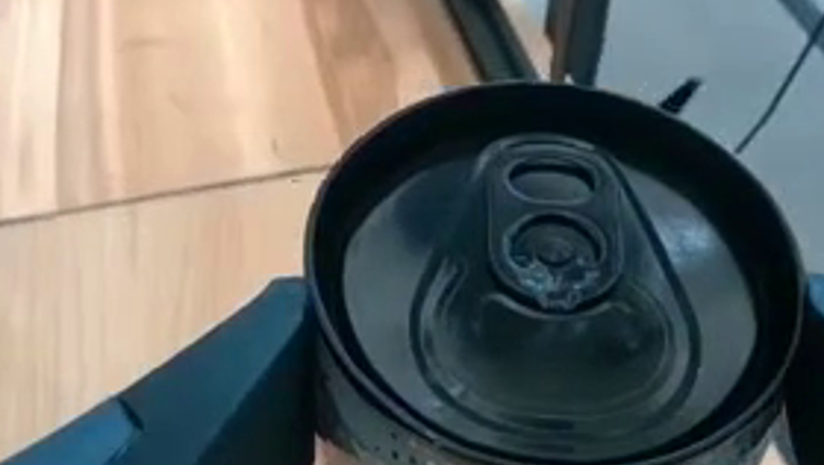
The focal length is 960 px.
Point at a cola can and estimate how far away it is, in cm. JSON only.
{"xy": [554, 275], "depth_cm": 10.1}
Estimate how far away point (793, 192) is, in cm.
157.4
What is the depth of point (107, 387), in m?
0.265
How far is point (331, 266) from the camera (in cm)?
10.3
